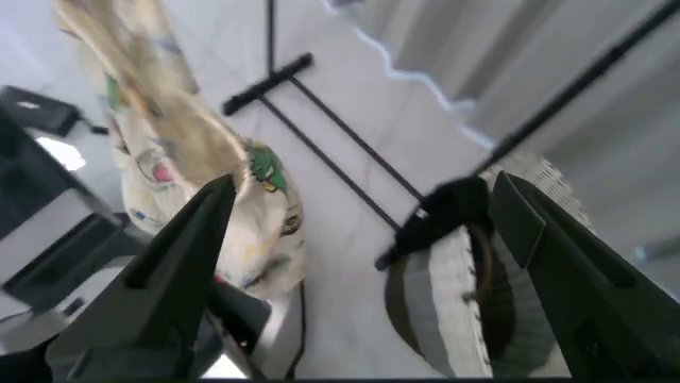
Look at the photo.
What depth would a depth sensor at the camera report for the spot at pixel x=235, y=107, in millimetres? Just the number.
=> 1149
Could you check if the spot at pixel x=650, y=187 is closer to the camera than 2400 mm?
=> yes
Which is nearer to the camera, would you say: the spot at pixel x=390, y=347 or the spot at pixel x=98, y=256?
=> spot at pixel x=98, y=256
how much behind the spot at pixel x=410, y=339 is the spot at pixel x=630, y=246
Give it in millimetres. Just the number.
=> 307
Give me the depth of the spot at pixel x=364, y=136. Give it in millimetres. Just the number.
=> 1238
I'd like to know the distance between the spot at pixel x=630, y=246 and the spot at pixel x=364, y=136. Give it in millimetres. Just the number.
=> 1011
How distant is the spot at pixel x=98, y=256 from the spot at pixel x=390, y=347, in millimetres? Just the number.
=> 772
